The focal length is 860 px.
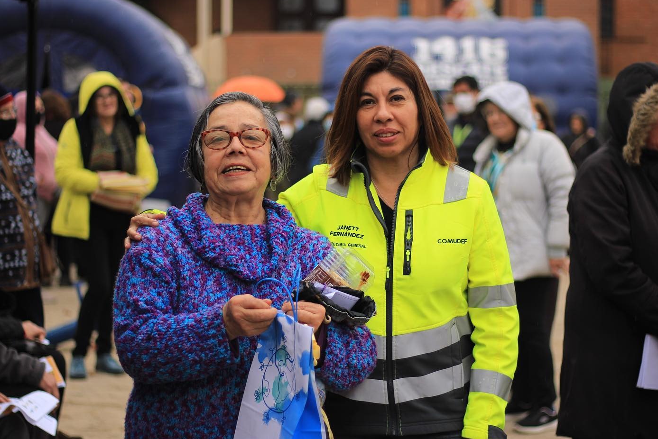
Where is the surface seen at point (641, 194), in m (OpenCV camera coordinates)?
(1.16, -0.09, 3.21)

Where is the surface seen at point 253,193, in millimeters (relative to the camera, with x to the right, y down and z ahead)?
(-208, -72, 2372)

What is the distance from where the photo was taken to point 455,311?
266 cm

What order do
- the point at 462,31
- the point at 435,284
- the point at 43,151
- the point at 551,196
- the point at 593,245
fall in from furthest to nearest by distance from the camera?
the point at 462,31, the point at 43,151, the point at 551,196, the point at 593,245, the point at 435,284

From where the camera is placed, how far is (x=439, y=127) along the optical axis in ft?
9.09

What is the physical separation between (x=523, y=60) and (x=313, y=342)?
1621cm

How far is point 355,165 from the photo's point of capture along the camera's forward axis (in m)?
2.76

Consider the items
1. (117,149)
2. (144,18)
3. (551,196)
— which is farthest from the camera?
(144,18)

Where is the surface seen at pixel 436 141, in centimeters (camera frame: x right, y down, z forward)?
(34, -25, 276)

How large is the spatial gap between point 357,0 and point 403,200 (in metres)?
20.4

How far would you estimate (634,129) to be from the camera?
3.25 m

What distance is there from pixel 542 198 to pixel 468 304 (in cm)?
268

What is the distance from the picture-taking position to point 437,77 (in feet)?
55.6

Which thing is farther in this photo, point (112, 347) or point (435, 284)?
point (112, 347)

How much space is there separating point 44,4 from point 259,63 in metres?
9.83

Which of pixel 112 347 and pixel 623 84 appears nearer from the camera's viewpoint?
pixel 623 84

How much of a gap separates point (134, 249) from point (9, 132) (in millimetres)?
2778

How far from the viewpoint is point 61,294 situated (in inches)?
375

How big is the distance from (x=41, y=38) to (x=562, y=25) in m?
10.6

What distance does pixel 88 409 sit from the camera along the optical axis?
549cm

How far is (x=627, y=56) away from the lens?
73.3 feet

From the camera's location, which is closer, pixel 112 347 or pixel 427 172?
pixel 427 172

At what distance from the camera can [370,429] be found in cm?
255
